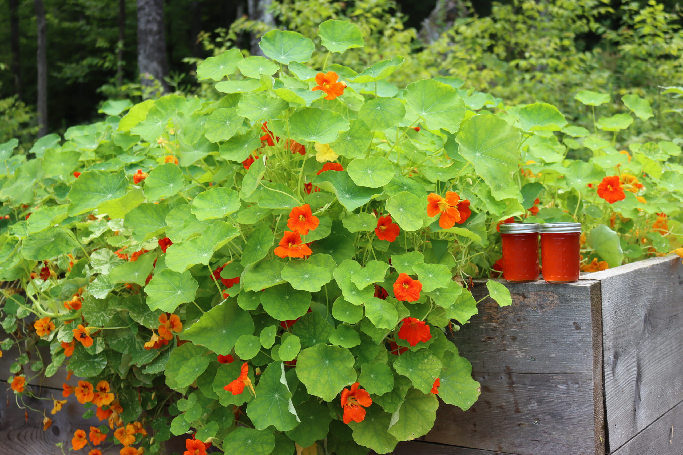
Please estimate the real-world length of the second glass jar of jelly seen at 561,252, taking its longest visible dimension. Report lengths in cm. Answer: Best guess, 10.3cm.
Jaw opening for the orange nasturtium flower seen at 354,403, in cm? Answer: Approximately 5.6cm.
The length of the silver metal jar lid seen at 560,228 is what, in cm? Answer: Best guess, 6.9cm.
